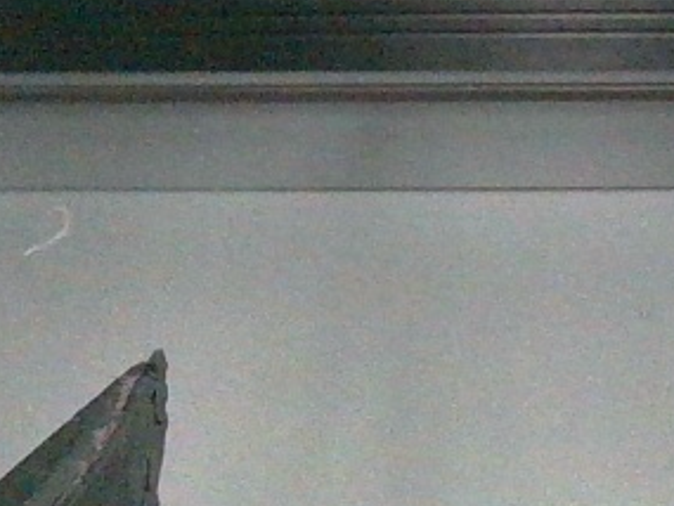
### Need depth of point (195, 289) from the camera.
43.4in

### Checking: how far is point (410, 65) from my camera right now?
41.3in

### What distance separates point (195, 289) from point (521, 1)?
19.1in

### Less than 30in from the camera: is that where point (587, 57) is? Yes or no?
No

